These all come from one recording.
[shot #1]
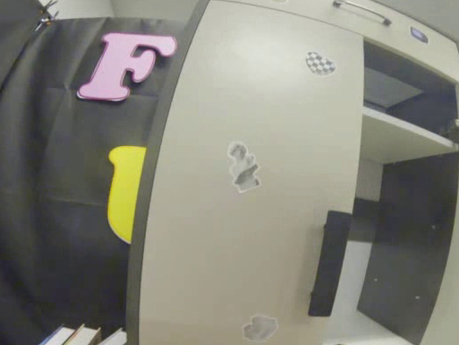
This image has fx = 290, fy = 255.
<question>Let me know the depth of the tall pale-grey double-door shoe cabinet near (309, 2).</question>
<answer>0.411 m</answer>
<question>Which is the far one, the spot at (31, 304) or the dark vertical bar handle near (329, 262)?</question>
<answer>the spot at (31, 304)</answer>
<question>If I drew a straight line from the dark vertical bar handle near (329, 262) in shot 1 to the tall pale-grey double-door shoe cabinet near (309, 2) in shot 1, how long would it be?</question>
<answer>0.480 m</answer>
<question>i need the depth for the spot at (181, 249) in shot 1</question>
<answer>0.329 m</answer>
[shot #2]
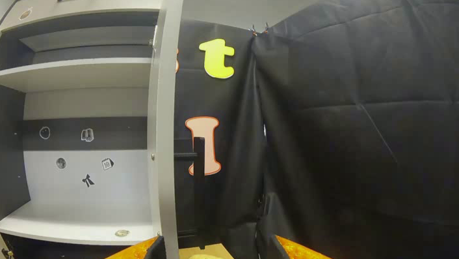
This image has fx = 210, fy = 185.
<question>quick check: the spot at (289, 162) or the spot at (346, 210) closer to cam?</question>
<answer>the spot at (346, 210)</answer>
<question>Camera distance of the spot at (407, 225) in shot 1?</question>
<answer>0.549 m</answer>
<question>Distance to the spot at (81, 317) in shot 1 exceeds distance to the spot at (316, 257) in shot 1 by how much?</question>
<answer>0.365 m</answer>
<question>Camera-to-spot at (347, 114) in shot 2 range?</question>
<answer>0.649 m</answer>
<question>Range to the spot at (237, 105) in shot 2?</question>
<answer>1.136 m</answer>
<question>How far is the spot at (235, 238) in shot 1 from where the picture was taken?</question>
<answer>0.338 m</answer>
